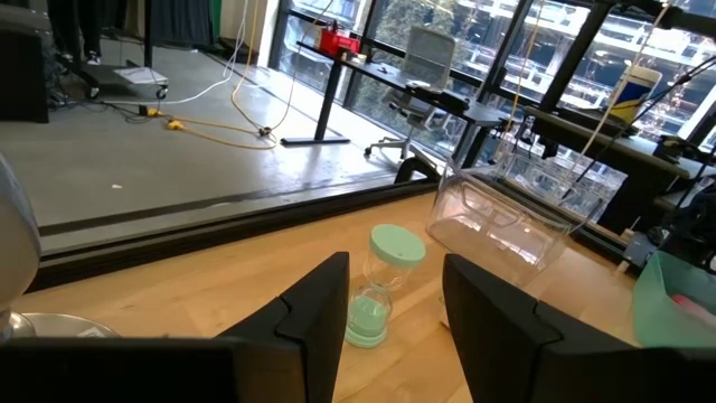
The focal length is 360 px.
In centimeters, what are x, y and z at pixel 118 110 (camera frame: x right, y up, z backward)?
(-173.8, 67.9, -256.2)

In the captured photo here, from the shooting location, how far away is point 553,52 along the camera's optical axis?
9.494ft

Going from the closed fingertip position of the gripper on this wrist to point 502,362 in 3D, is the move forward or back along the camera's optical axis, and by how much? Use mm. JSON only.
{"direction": "back", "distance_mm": 41}

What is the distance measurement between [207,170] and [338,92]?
2369mm

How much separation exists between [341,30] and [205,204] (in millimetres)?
1610

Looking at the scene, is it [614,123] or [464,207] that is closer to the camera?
[464,207]

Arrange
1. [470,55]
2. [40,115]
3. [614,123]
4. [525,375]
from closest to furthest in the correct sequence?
[525,375], [614,123], [40,115], [470,55]

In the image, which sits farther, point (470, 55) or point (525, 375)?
point (470, 55)

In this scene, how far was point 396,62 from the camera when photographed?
3679 mm

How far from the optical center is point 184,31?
173.84 inches

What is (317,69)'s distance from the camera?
170.42 inches

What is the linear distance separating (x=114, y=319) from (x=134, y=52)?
13.681ft

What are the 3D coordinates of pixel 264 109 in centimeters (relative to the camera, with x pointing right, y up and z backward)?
(-94.6, 94.0, -353.6)

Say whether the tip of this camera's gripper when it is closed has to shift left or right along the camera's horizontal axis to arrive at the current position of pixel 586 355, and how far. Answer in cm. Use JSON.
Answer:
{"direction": "right", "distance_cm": 1.9}

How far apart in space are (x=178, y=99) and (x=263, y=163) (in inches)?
49.59

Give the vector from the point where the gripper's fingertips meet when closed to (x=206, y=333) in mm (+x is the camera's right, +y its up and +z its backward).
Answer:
(-127, -78, -163)

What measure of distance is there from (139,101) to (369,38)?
2.33 meters

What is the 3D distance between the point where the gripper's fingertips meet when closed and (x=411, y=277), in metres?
0.31

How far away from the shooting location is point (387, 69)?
2642 mm

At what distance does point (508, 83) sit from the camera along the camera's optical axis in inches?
125.37

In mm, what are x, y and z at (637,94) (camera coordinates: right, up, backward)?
(791, 317, -1027)

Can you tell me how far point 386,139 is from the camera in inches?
139.84

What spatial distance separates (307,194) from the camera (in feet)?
7.63

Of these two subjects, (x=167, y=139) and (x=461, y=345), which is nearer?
(x=461, y=345)

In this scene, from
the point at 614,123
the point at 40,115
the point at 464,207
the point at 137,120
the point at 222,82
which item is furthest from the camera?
the point at 222,82

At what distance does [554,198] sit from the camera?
61.8cm

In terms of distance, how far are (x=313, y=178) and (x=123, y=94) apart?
1.69 metres
